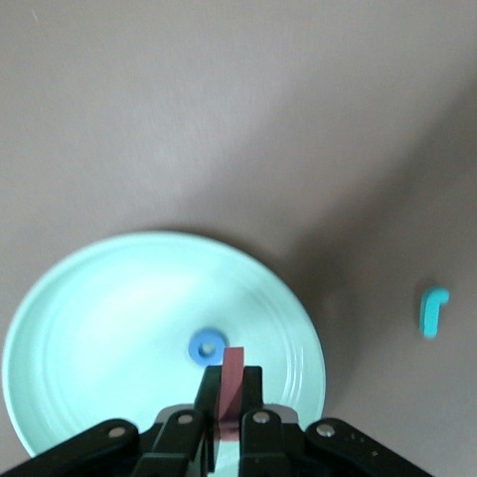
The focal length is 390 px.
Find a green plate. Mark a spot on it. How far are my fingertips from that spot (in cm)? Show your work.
Where the fingertips would meet: at (232, 388), depth ≈ 16.4 cm
Green plate: at (97, 350), depth ≈ 25.1 cm
Ahead = object depth − fingertip depth = 25.1 − 16.4 = 8.7 cm
Right of the fingertips ≈ -9.3 cm
Down from the fingertips ≈ 0.8 cm
Total distance = √(ahead² + right² + down²) = √(8.7² + (-9.3)² + 0.8²) = 12.8 cm
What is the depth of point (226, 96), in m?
0.23
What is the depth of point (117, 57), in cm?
22.1
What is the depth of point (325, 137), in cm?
23.4
